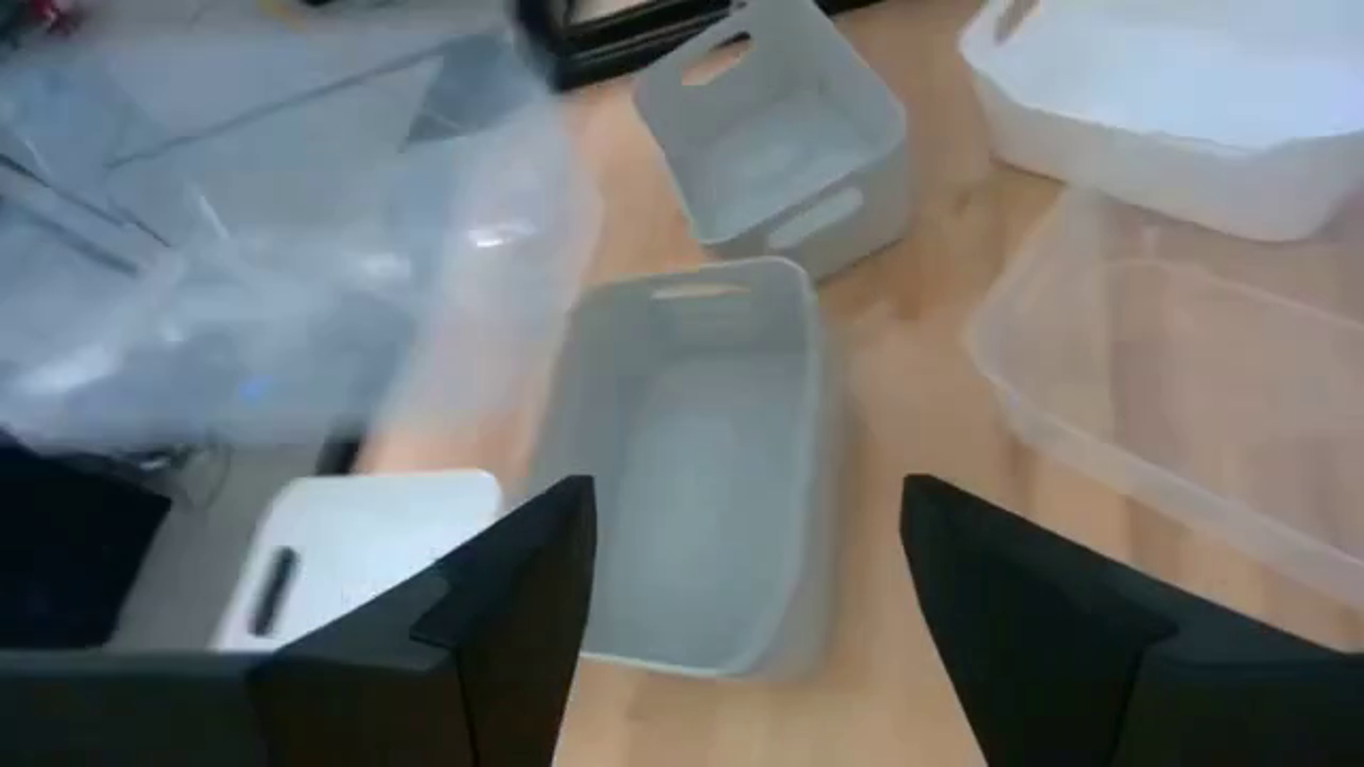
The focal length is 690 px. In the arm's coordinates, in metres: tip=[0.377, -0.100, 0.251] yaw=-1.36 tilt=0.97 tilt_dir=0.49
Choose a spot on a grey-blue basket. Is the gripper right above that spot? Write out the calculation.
Grey-blue basket: at (693, 469)
Spot straight below the gripper: (929, 715)
Error right in the image: about -0.109 m
Error up in the image: about 0.139 m
Image right, in the arm's axes = (cos(yaw), sin(yaw)) = (cos(-1.36), sin(-1.36)) = (0.209, -0.978)
Image up, in the arm's axes = (-sin(yaw), cos(yaw)) = (0.978, 0.209)
Move = error right * image right + error up * image up = -0.109 * (0.209, -0.978) + 0.139 * (0.978, 0.209) = (0.113, 0.136) m
New position = tip + move = (0.377, -0.100) + (0.113, 0.136) = (0.490, 0.036) m
Length of the move = sqrt(0.113^2 + 0.136^2) = 0.177 m
Lined up (within 0.02 m)? 0.177 >= 0.02, so no
